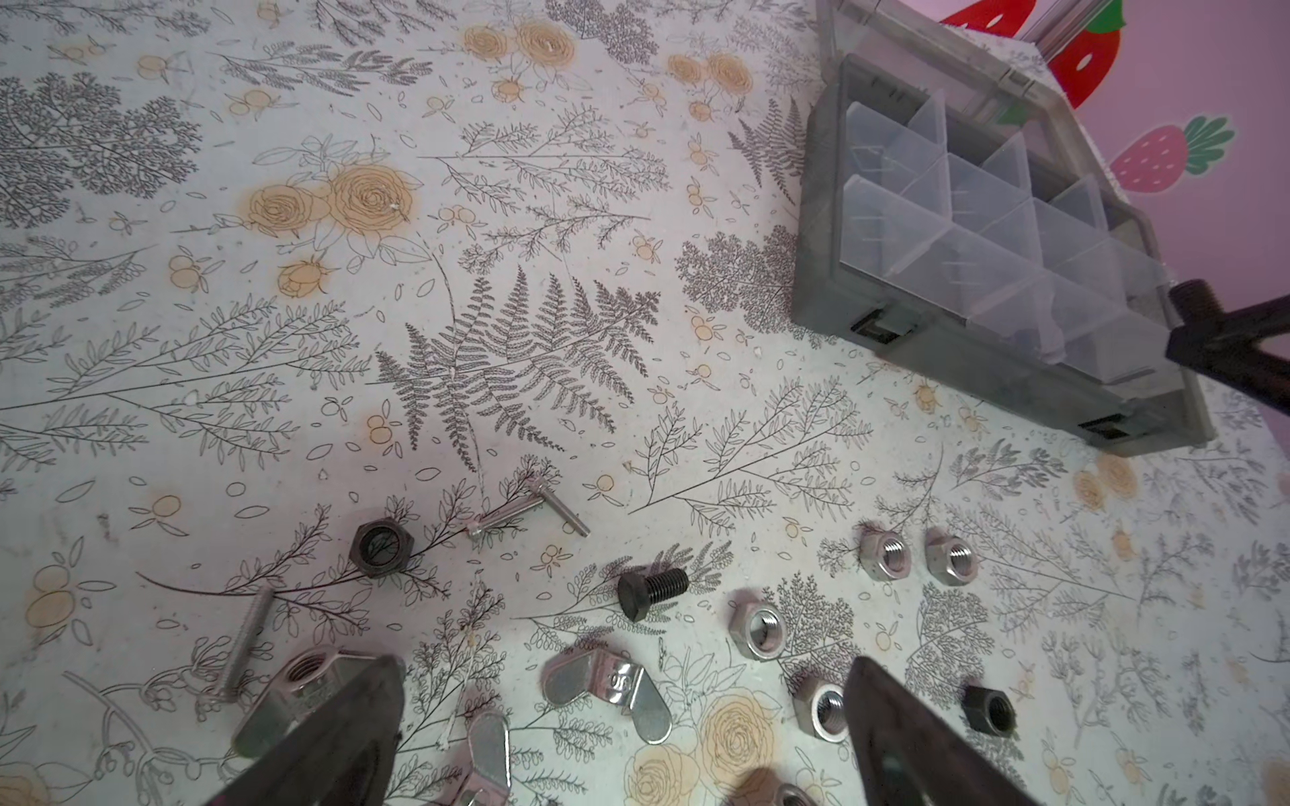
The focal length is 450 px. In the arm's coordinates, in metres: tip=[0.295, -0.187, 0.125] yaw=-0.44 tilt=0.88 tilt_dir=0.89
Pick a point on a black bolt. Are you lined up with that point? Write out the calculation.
Black bolt: at (642, 592)
Where the gripper would land if lowered straight down: (558, 641)
Gap right in the image ≈ 0.032 m
Gap up in the image ≈ 0.018 m
Image right, in the arm's axes = (cos(yaw), sin(yaw)) = (cos(-0.44), sin(-0.44)) = (0.905, -0.426)
Image up, in the arm's axes = (-sin(yaw), cos(yaw)) = (0.426, 0.905)
Move = gap right * image right + gap up * image up = 0.032 * (0.905, -0.426) + 0.018 * (0.426, 0.905) = (0.037, 0.003) m
Goal = tip + move = (0.295, -0.187) + (0.037, 0.003) = (0.332, -0.184) m
Distance to move = sqrt(0.037^2 + 0.003^2) = 0.037 m
Lined up (within 0.02 m)? 0.037 >= 0.02, so no
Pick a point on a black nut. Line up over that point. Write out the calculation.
Black nut: at (987, 709)
Where the gripper would land if lowered straight down: (558, 641)
Gap right in the image ≈ 0.226 m
Gap up in the image ≈ -0.034 m
Image right, in the arm's axes = (cos(yaw), sin(yaw)) = (cos(-0.44), sin(-0.44)) = (0.905, -0.426)
Image up, in the arm's axes = (-sin(yaw), cos(yaw)) = (0.426, 0.905)
Move = gap right * image right + gap up * image up = 0.226 * (0.905, -0.426) + (-0.034) * (0.426, 0.905) = (0.190, -0.127) m
Goal = tip + move = (0.295, -0.187) + (0.190, -0.127) = (0.485, -0.314) m
Distance to move = sqrt(0.190^2 + (-0.127)^2) = 0.229 m
Lined up already (within 0.02 m)? 0.229 >= 0.02, so no
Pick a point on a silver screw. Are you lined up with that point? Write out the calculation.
Silver screw: at (239, 653)
Where the gripper would land if lowered straight down: (558, 641)
Gap right in the image ≈ -0.118 m
Gap up in the image ≈ -0.001 m
Image right, in the arm's axes = (cos(yaw), sin(yaw)) = (cos(-0.44), sin(-0.44)) = (0.905, -0.426)
Image up, in the arm's axes = (-sin(yaw), cos(yaw)) = (0.426, 0.905)
Move = gap right * image right + gap up * image up = -0.118 * (0.905, -0.426) + (-0.001) * (0.426, 0.905) = (-0.107, 0.049) m
Goal = tip + move = (0.295, -0.187) + (-0.107, 0.049) = (0.188, -0.138) m
Distance to move = sqrt((-0.107)^2 + 0.049^2) = 0.118 m
Lined up (within 0.02 m)? 0.118 >= 0.02, so no
